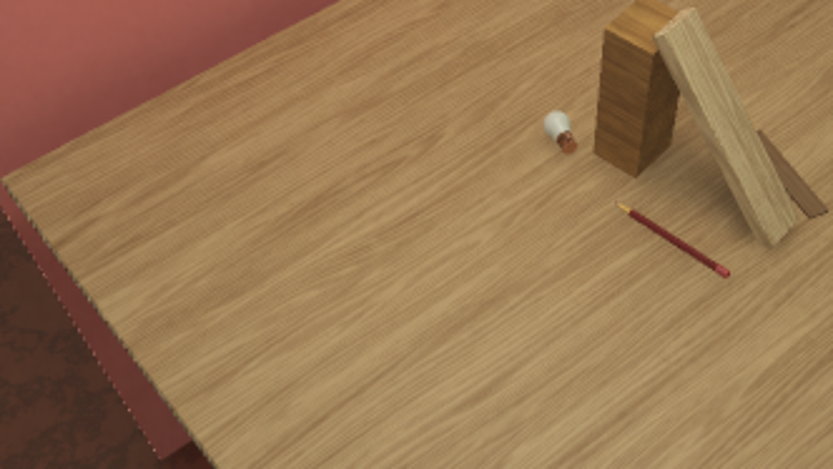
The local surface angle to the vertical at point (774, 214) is 40 degrees.
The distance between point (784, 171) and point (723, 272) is 5.8 inches.
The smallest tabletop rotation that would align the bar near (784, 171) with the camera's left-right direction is 68 degrees.
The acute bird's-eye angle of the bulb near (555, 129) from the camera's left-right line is 72 degrees.
